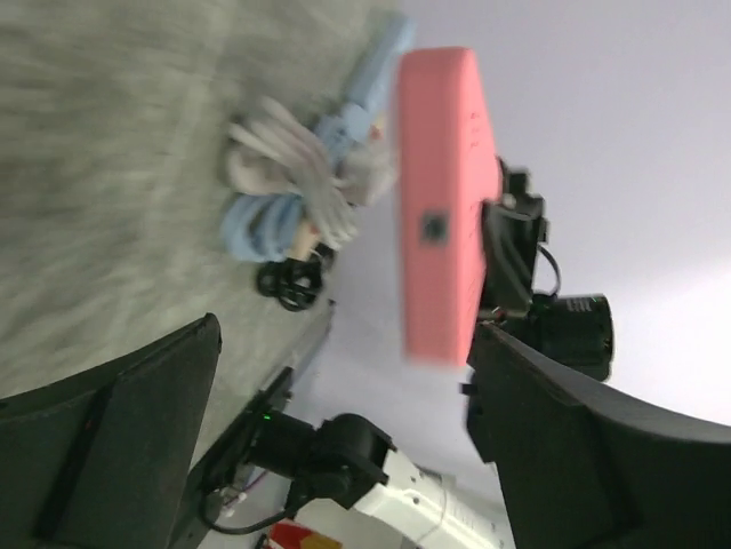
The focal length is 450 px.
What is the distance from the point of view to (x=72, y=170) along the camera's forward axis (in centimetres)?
17.3

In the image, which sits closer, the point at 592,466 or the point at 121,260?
the point at 592,466

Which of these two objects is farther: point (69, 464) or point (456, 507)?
point (456, 507)

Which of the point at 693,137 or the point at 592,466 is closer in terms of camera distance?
the point at 592,466

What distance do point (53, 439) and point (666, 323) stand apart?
74.8cm

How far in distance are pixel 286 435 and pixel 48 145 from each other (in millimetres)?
392

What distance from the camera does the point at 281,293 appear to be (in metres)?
0.41

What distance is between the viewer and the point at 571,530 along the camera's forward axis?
0.08m

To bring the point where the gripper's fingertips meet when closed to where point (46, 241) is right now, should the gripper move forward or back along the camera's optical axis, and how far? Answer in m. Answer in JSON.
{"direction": "forward", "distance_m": 0.022}

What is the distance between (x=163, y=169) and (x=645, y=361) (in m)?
0.71

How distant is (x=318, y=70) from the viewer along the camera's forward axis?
1.247 feet

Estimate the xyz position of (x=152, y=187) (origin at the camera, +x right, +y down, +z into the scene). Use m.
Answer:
(-0.105, -0.045, 0.222)

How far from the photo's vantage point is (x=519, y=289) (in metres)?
0.26

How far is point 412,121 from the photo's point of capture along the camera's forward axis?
167mm

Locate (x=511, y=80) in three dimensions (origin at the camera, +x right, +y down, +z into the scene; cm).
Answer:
(19.2, -25.7, 58.0)

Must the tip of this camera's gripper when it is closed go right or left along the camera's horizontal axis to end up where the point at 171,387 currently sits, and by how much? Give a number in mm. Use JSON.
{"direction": "left", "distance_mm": 43}

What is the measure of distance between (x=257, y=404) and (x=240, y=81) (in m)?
0.35

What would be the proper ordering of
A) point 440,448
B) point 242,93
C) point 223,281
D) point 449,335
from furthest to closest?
point 440,448, point 223,281, point 242,93, point 449,335

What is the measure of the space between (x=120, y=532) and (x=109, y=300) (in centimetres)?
15.2

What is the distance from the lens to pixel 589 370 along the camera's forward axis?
34.4 centimetres

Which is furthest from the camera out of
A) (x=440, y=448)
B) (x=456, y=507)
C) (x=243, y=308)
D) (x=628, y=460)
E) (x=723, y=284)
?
(x=440, y=448)

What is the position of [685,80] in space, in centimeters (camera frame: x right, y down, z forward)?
(39.1, -23.8, 53.6)

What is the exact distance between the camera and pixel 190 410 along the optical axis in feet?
0.41

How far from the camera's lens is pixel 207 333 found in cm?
13.8

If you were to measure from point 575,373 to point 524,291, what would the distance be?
0.17 metres

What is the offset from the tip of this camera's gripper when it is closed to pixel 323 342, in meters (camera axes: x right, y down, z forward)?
(-0.063, 0.095, 0.625)

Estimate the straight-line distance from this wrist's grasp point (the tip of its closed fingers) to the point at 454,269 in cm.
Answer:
5.9
